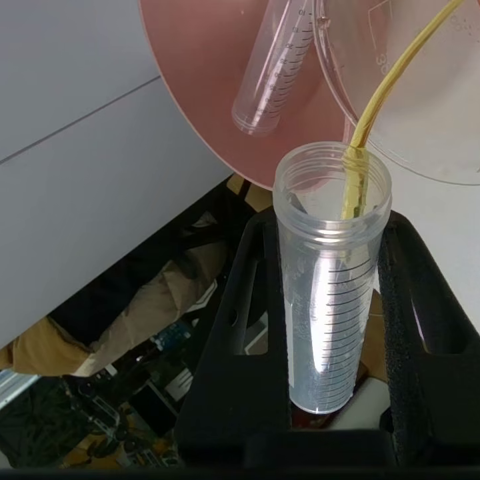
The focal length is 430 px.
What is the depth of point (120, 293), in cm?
110.9
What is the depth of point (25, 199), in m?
0.416
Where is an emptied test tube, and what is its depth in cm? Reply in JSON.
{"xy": [284, 39], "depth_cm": 23.1}
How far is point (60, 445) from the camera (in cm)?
248.1
